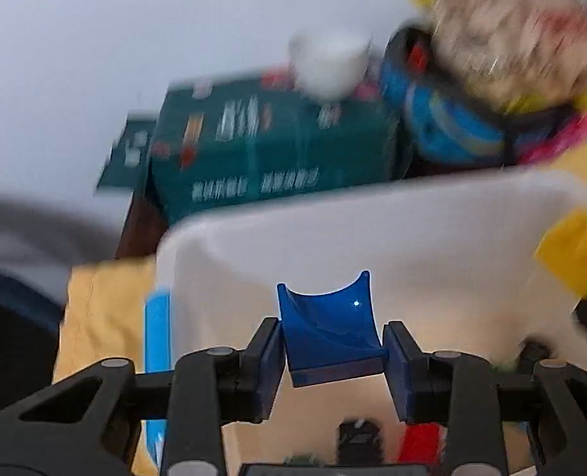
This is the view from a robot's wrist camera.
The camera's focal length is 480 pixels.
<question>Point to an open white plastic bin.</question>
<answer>(450, 217)</answer>
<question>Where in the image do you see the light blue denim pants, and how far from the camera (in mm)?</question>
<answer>No light blue denim pants in view.</answer>
